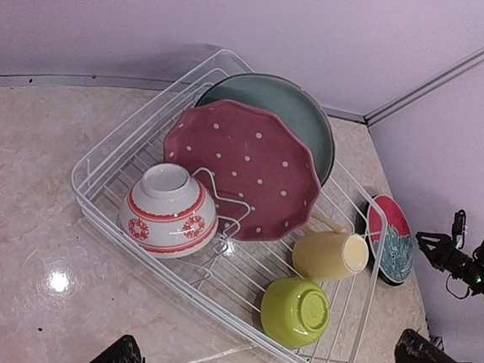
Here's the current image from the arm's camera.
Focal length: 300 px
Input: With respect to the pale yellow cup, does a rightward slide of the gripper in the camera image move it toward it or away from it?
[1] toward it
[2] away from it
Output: [1] toward it
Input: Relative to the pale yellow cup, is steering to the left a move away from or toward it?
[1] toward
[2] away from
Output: [2] away from
